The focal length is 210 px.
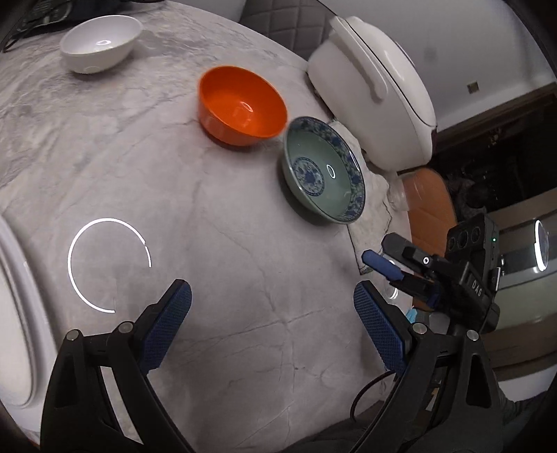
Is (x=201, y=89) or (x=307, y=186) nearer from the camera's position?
(x=201, y=89)

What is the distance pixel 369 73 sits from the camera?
255mm

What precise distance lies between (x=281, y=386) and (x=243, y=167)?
272 mm

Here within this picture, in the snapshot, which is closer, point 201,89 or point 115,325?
point 115,325

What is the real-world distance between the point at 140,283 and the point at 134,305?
0.021 m

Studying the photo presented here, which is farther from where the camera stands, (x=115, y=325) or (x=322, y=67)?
(x=322, y=67)

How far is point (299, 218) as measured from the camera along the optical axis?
28.4 cm

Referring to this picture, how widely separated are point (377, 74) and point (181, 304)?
14.99 inches

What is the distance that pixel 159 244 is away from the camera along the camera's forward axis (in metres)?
0.178

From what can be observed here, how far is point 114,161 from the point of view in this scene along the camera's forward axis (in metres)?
0.165

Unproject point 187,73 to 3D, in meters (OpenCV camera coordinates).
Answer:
(-0.121, -0.215, 0.236)

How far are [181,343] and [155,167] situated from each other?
0.174 m

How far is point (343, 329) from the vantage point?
28.4 cm

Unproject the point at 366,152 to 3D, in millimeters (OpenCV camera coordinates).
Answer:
(185, -140, 378)

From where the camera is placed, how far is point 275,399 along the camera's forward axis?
0.196 meters

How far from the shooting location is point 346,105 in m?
0.330

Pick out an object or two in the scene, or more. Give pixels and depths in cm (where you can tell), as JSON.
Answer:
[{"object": "white bowl", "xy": [99, 43]}, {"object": "orange bowl", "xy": [241, 104], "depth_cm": 25.4}, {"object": "white rice cooker", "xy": [376, 91], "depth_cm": 26.7}, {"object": "marble table", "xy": [208, 227], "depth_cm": 21.0}]

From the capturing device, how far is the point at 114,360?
48 mm
